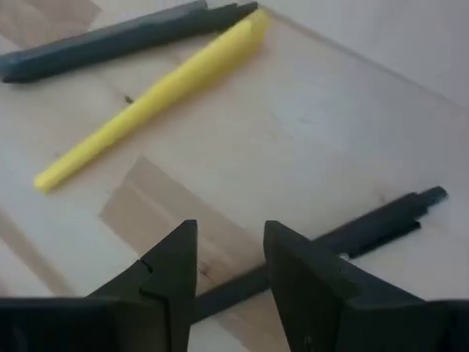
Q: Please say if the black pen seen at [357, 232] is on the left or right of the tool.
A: Right, as far as I can tell.
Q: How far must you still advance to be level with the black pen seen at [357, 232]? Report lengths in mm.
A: Looks like 15 millimeters.
